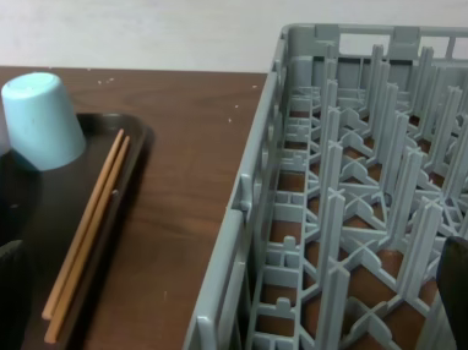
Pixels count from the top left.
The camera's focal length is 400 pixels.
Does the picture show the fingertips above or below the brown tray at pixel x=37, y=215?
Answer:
Below.
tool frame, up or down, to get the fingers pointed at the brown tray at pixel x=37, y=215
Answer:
Down.
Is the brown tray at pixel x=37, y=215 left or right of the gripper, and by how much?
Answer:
Left: 17.9 cm.
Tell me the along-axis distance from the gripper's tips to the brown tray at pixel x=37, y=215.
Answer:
21.5 cm.
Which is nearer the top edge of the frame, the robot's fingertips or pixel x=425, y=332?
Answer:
The robot's fingertips.
